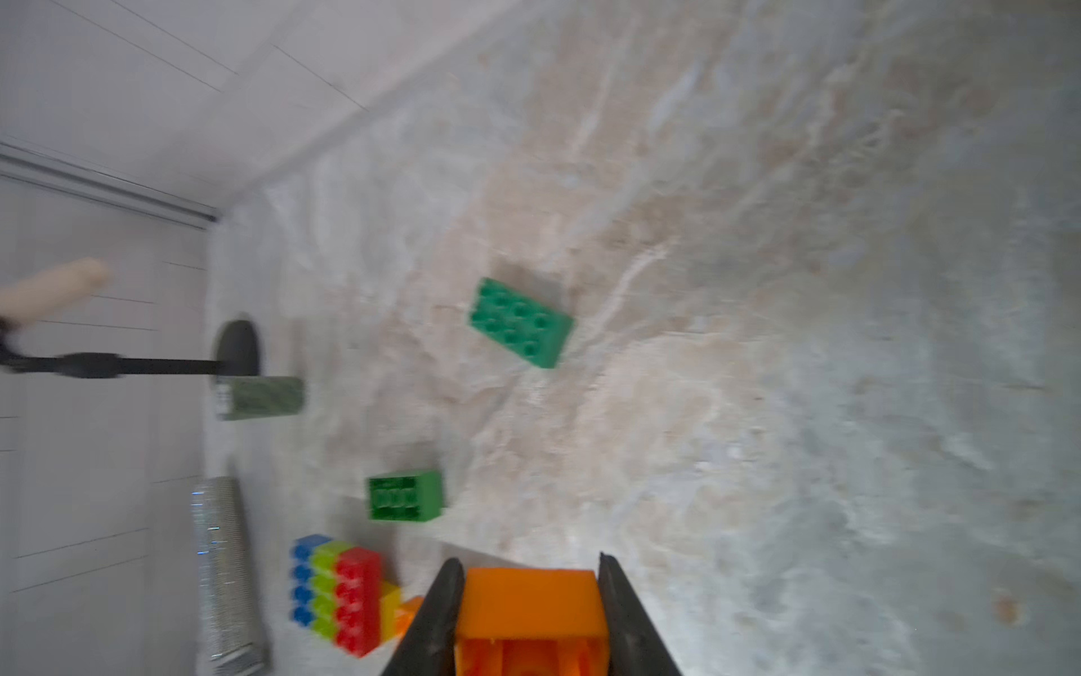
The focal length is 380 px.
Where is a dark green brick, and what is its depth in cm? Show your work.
Location: (523, 325)
Endpoints: (506, 347), (530, 298)
Apparent size = √((530 − 506)² + (347 − 298)²) = 55 px
True size ≈ 3.4 cm
Distance from the camera = focal length × true size / apparent size = 380 × 3.4 / 55 = 23.5 cm
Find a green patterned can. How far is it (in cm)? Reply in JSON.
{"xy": [245, 395], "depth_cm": 36.5}
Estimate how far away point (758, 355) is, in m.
0.188
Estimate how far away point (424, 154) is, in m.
0.341
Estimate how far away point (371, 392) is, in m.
0.369
